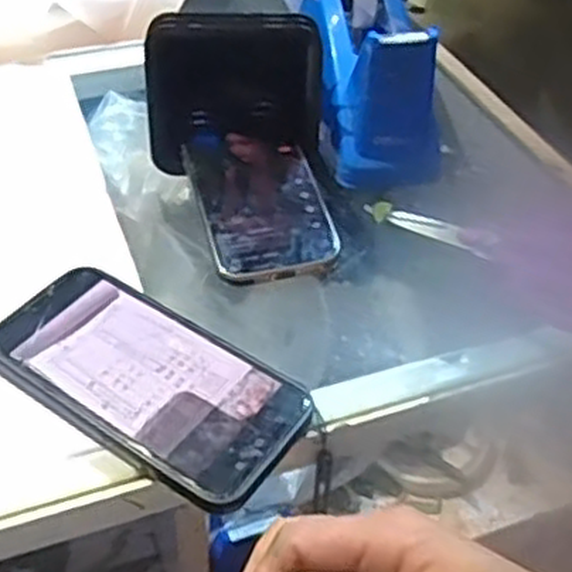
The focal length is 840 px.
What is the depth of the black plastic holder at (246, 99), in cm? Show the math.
Endpoints: (145, 94), (321, 94)
True size ≈ 10.9 cm
Size in the image = 321 - 145 = 176 px
Distance from the camera = focal length × true size / size in the image = 840 × 10.9 / 176 = 52.0 cm
